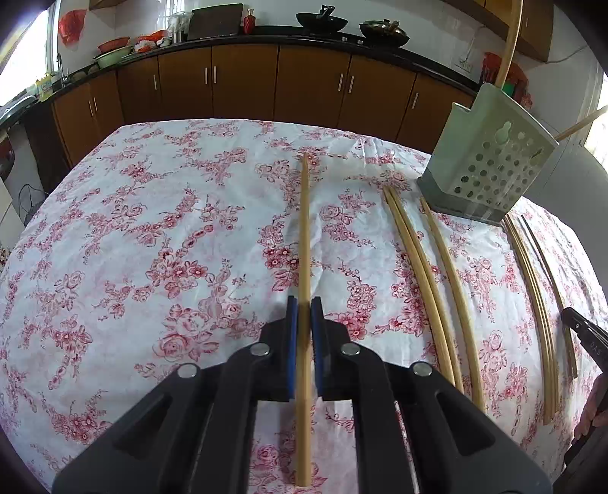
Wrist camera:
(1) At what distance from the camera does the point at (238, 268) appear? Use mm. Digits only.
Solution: 136
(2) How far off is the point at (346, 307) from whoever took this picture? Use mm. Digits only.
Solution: 129
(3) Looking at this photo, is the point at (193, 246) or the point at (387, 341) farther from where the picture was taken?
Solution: point at (193, 246)
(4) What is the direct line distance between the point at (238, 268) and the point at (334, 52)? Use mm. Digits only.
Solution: 1220
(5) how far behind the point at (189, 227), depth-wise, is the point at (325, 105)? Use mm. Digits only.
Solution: 932
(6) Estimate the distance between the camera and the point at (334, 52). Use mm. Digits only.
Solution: 843
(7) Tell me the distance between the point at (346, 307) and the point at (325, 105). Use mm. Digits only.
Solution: 1249
